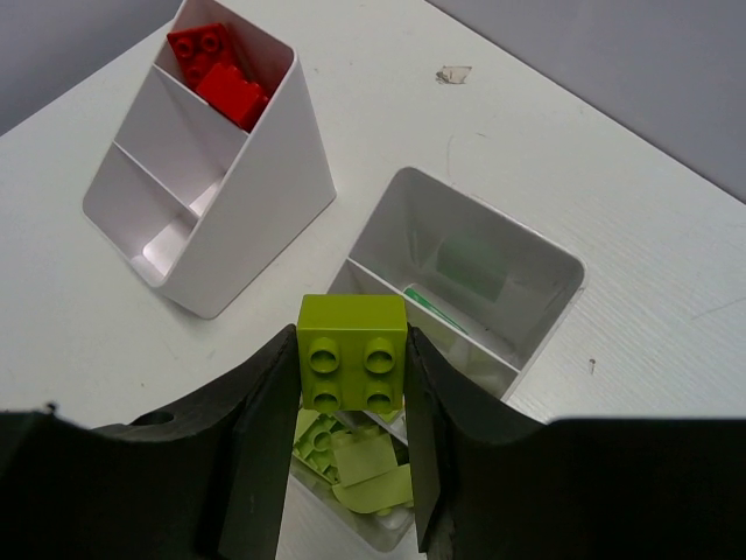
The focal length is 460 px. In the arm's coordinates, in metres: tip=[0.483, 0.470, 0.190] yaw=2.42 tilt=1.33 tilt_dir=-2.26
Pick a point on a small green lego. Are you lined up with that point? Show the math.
Small green lego: at (351, 335)
Going straight down, the gripper lands at: (354, 337)
Gap right in the picture ~ 0.002 m
Gap up in the picture ~ -0.006 m
Picture right, in the arm's axes = (cos(yaw), sin(yaw)) = (cos(2.42), sin(2.42)) = (-0.751, 0.661)
Picture up, in the arm's axes = (-sin(yaw), cos(yaw)) = (-0.661, -0.751)
Move = gap right * picture right + gap up * picture up = 0.002 * (-0.751, 0.661) + (-0.006) * (-0.661, -0.751) = (0.002, 0.006) m
New position = tip + move = (0.483, 0.470) + (0.002, 0.006) = (0.485, 0.476) m
Length of the move = sqrt(0.002**2 + 0.006**2) = 0.006 m
Lined up (within 0.02 m)? 0.006 < 0.02, so yes
